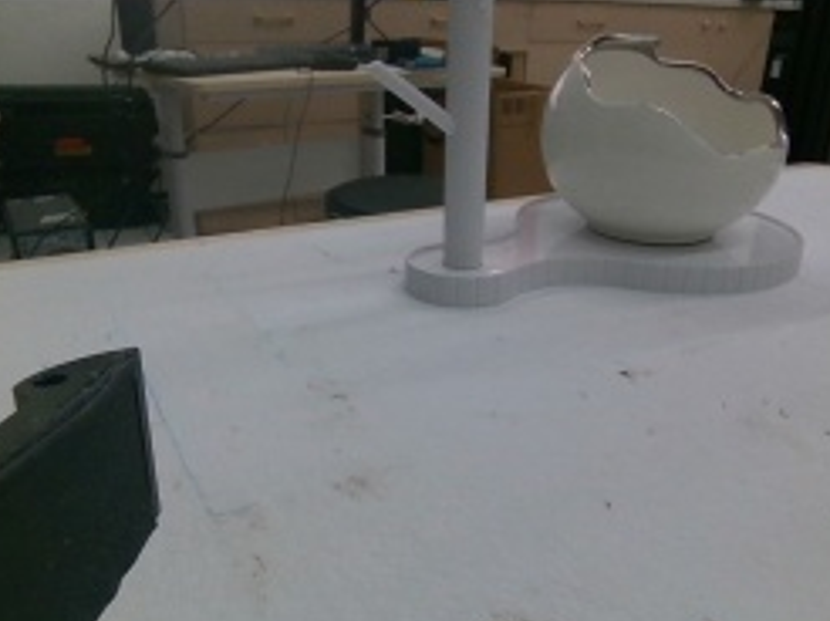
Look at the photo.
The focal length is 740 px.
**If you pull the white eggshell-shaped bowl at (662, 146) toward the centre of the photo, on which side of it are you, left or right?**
left

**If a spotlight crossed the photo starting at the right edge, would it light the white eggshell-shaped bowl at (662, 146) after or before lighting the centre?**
before

